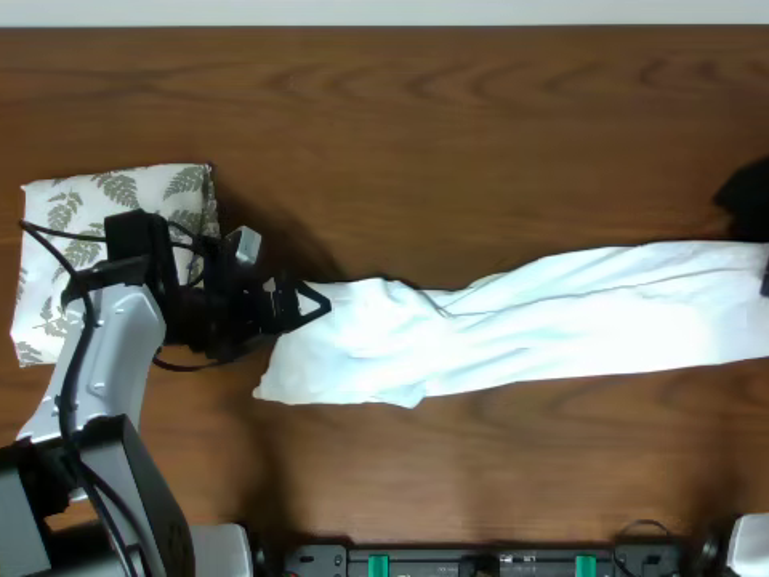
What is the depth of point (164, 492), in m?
0.476
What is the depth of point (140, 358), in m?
0.560
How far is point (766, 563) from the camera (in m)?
0.619
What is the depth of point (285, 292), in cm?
74.8
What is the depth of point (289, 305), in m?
0.746
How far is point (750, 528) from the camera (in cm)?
66.6
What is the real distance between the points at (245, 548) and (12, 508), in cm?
29.2
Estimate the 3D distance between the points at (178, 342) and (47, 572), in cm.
29.8
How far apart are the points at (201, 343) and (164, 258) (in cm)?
9.2
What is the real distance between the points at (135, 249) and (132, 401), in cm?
21.5
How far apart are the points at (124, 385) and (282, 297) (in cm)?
24.7
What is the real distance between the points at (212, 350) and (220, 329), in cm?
6.4
